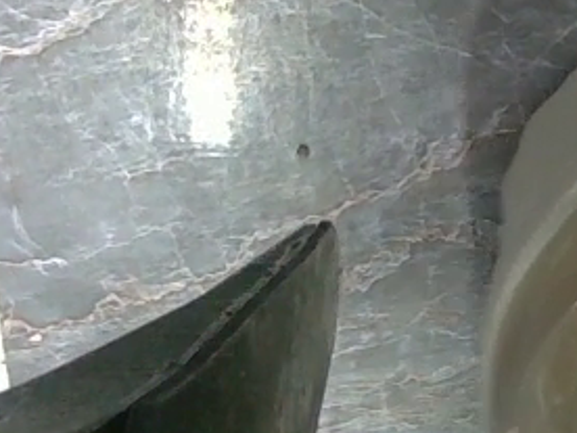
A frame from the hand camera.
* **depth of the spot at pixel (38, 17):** 20.1 centimetres
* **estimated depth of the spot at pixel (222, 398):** 10.0 centimetres
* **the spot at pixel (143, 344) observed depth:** 10.3 centimetres
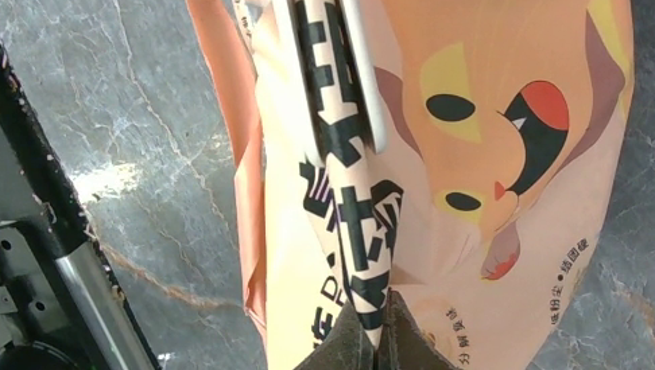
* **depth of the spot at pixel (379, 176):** 11.7 centimetres
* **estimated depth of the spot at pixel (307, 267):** 16.1 centimetres
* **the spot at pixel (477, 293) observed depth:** 16.0 centimetres
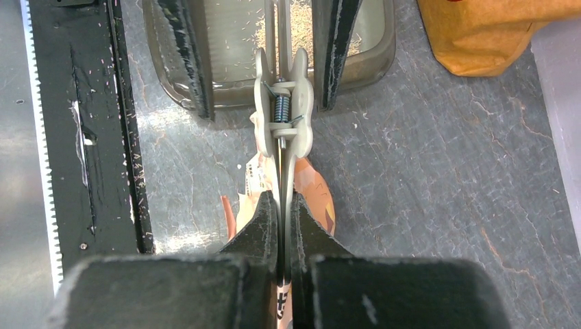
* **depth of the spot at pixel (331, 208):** 40.9 centimetres
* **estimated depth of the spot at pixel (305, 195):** 38.4 centimetres
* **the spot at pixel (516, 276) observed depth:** 49.6 centimetres
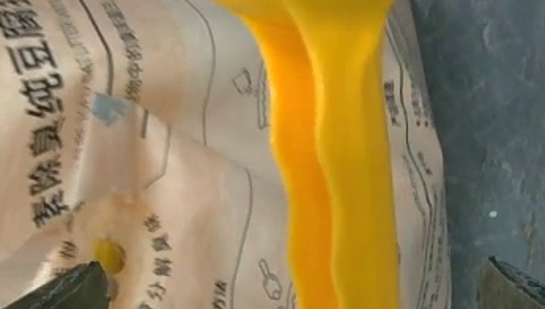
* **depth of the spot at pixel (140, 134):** 19.9 centimetres
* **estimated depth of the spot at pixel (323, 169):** 15.5 centimetres
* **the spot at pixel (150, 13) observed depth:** 21.7 centimetres
